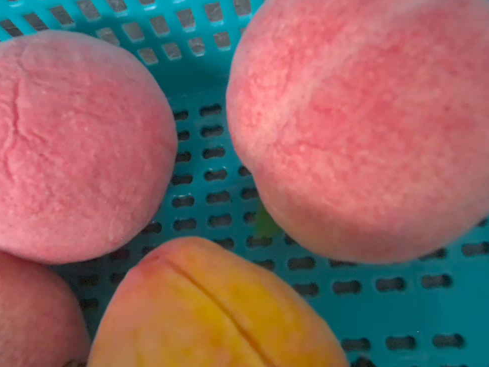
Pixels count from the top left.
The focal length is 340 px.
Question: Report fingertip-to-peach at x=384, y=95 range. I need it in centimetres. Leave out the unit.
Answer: 7.4

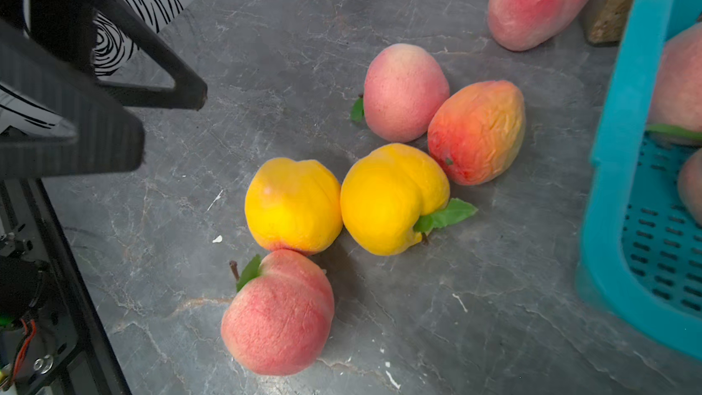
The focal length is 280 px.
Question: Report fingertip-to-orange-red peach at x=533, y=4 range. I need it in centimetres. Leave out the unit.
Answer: 29.3

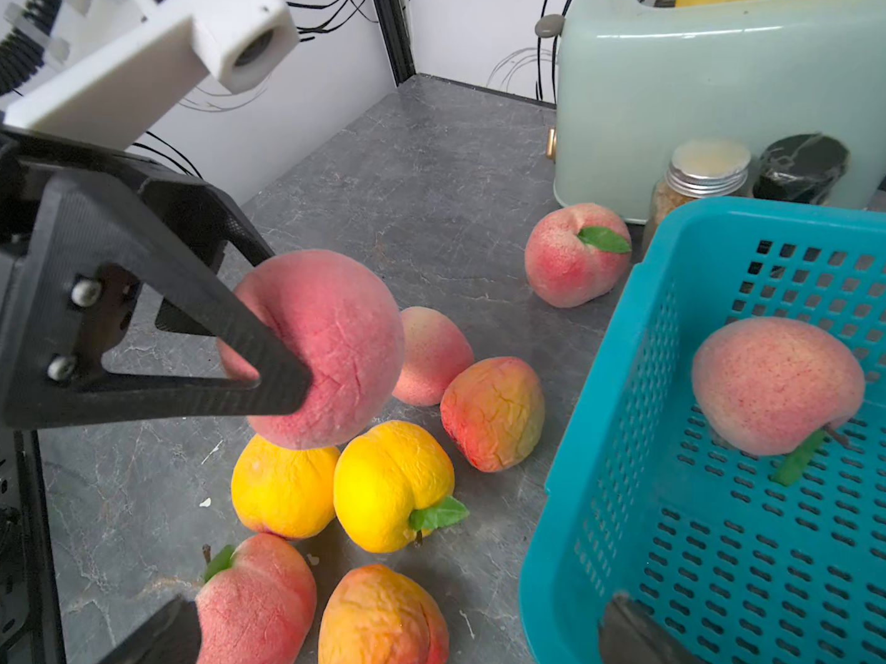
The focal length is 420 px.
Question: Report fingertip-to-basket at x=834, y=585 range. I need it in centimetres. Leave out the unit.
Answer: 26.9

